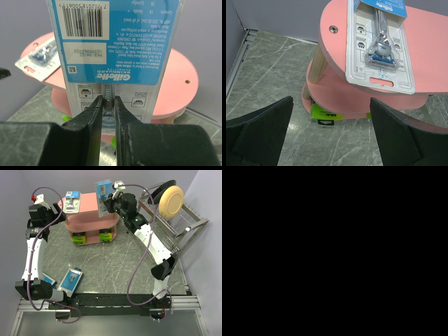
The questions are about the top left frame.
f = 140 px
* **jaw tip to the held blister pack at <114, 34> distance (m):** 0.08
